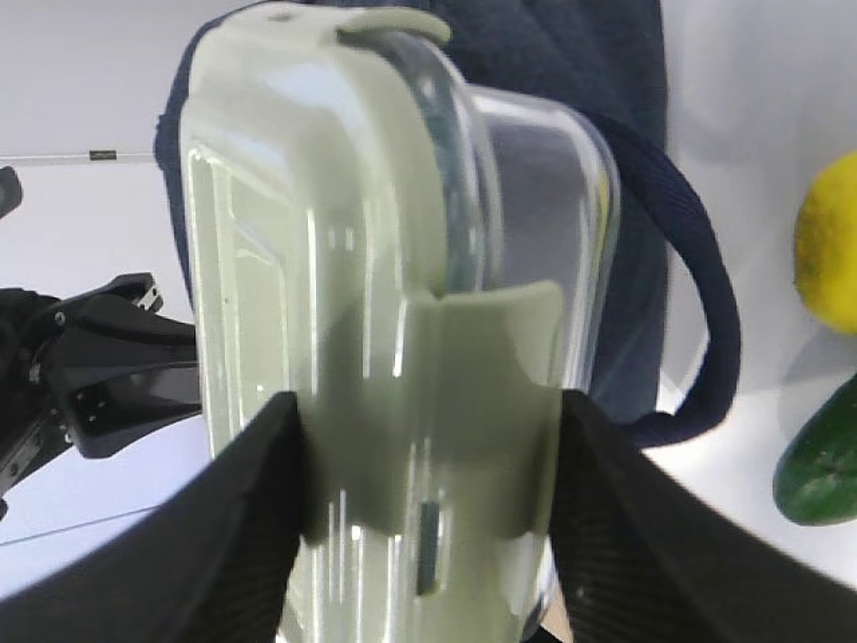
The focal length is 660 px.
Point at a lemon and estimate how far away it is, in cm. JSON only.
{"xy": [825, 231], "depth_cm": 23.7}
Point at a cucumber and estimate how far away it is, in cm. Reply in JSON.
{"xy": [817, 469], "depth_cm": 25.1}
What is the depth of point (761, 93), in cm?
29.7
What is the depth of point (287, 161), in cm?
10.1
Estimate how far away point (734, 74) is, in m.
0.308
